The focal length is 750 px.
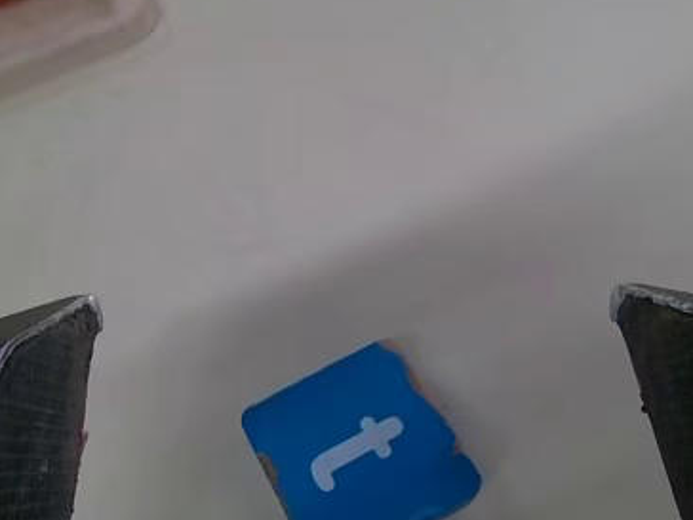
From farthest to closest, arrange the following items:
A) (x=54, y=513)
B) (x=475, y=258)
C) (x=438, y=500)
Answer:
(x=475, y=258) > (x=438, y=500) > (x=54, y=513)

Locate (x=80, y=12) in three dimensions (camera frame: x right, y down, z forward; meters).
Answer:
(-0.067, -0.063, 0.187)

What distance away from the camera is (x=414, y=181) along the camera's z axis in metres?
0.161

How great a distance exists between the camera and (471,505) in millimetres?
125

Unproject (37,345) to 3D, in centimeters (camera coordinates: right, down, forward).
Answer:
(-3.3, 0.9, 7.7)

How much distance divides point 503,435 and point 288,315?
4.5 cm

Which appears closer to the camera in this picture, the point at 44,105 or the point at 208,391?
the point at 208,391

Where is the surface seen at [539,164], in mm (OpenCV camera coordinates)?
(40, -20, 162)

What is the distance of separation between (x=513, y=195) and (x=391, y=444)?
0.062 m

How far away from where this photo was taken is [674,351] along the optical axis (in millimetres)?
91

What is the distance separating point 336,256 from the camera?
15.3 cm

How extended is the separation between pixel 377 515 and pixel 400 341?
3.5 cm

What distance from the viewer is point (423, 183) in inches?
6.34

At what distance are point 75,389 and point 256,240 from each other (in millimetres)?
70

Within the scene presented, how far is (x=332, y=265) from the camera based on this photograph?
0.152 metres

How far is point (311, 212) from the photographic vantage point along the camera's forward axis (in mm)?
159

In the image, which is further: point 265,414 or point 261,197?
point 261,197

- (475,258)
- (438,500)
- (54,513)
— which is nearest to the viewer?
(54,513)

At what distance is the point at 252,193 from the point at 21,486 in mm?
99

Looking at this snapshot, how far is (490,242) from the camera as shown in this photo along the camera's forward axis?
0.499ft

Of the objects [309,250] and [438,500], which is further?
[309,250]

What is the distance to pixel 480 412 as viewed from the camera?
13.4 cm
